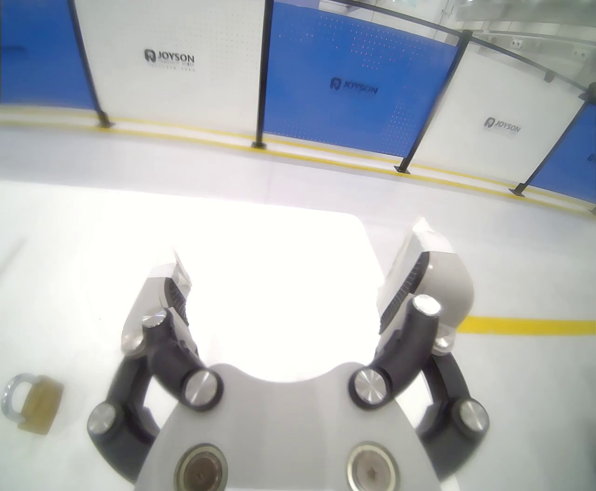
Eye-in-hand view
depth of the surface at column 359, row 195	1.88 meters
the surface at column 268, row 300 distance from viewpoint	0.31 meters
the surface at column 117, row 218 distance from lens	0.37 meters
camera depth of the surface at column 98, row 339	0.24 meters
the surface at column 259, row 75 depth estimate	1.84 meters
